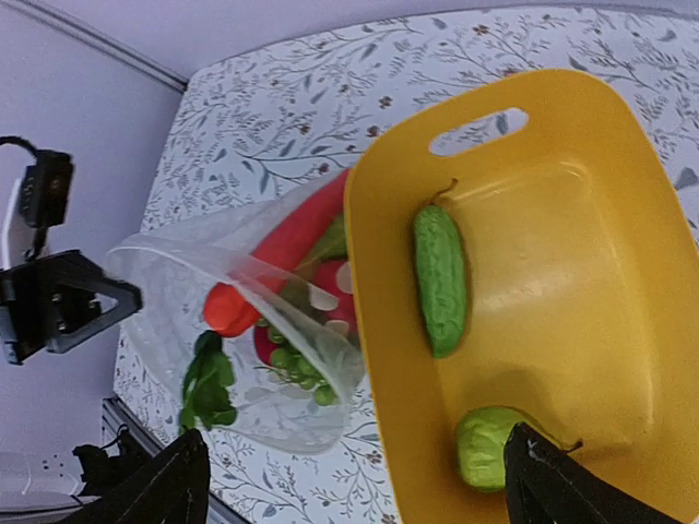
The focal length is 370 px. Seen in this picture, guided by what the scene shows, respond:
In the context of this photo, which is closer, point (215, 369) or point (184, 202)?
point (215, 369)

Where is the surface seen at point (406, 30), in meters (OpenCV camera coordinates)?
(0.071, -0.292, 0.409)

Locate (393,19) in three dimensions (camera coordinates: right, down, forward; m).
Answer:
(0.057, -0.321, 0.424)

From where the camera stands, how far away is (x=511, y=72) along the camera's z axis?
0.330 m

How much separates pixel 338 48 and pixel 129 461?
0.764 meters

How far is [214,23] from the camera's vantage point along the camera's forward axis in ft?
1.664

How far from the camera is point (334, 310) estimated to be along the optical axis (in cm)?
29.3

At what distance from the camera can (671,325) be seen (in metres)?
0.186

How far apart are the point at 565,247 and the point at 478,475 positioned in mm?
195

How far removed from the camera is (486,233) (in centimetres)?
31.8

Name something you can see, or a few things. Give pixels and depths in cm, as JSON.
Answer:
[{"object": "glossy yellow plastic tub", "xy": [568, 274], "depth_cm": 27.4}]

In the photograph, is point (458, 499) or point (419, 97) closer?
point (458, 499)

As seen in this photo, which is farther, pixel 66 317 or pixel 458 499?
pixel 458 499

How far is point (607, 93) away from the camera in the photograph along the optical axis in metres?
0.179

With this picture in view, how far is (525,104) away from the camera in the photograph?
0.232m

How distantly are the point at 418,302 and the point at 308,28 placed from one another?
1.490 ft

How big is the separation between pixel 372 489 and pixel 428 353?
16.4 cm

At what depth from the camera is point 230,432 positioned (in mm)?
444
